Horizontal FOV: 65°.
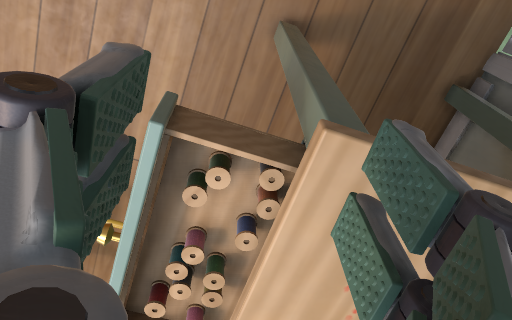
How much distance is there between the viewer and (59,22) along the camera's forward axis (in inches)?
40.36

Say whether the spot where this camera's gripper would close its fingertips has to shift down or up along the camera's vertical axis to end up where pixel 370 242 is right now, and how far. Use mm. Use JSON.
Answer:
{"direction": "down", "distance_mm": 22}

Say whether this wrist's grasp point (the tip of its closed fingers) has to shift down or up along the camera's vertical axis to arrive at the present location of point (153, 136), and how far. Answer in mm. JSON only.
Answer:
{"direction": "up", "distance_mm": 27}

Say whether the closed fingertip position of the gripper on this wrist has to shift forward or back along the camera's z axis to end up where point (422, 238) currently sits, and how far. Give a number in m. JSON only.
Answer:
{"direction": "back", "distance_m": 0.028}

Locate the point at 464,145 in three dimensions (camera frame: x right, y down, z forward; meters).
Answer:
(0.568, -0.039, 1.099)

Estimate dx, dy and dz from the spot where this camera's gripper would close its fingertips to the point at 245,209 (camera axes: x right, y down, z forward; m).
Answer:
(-0.013, 0.064, 0.417)

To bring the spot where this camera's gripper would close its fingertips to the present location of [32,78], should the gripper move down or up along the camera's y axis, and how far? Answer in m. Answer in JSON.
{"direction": "up", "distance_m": 0.019}

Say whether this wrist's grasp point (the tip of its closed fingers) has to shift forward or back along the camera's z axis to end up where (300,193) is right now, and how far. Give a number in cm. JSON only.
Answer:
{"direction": "forward", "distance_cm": 26.2}

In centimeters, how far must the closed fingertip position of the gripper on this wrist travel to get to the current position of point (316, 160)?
25.2

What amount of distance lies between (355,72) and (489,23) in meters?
0.359

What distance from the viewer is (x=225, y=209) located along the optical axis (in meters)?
0.545

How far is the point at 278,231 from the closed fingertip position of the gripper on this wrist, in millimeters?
293

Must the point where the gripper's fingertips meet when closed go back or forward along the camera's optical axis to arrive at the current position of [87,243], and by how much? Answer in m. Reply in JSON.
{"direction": "back", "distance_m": 0.024}

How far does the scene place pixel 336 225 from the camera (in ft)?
0.498

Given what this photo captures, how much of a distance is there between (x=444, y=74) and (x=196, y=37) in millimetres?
681

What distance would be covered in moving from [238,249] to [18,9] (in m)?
0.874

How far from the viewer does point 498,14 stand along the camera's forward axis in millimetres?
1039

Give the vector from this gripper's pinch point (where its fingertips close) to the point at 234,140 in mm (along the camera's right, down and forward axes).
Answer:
(-23, -25, 320)

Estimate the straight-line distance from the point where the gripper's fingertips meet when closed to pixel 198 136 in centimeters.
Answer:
30.5

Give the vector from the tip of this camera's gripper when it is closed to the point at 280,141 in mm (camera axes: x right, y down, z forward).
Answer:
(31, -26, 363)
